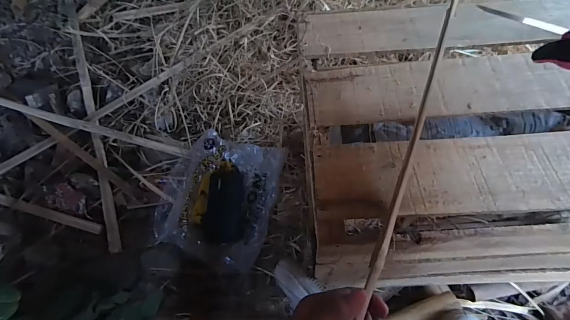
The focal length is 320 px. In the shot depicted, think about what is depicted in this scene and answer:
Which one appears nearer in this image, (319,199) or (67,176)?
(319,199)

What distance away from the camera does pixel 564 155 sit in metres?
0.358

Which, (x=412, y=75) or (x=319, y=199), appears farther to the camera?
(x=412, y=75)

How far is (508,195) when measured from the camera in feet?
1.111

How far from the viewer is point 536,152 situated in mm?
361

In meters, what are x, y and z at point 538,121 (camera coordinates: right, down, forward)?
(0.476, -0.073, 0.610)

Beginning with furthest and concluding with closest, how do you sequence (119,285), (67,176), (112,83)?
(112,83)
(67,176)
(119,285)

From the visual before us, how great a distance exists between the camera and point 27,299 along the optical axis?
0.656 m

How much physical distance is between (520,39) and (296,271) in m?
0.465

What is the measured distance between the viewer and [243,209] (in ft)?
2.418

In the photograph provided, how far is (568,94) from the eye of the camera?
0.395 metres

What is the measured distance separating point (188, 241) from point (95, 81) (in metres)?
0.555

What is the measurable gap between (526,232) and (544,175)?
6.9 cm

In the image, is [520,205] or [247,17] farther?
[247,17]

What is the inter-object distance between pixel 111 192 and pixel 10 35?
664mm

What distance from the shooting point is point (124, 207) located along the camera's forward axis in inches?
30.65

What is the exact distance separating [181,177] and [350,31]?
1.650ft

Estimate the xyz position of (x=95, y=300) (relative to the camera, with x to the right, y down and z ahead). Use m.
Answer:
(-0.373, 0.277, 0.639)

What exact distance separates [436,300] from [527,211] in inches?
12.11

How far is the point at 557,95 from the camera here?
395mm

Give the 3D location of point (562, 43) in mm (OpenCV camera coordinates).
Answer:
(263, -111, 308)

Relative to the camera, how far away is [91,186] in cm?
79.8

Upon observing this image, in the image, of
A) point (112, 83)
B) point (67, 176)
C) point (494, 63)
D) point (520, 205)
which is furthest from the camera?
point (112, 83)
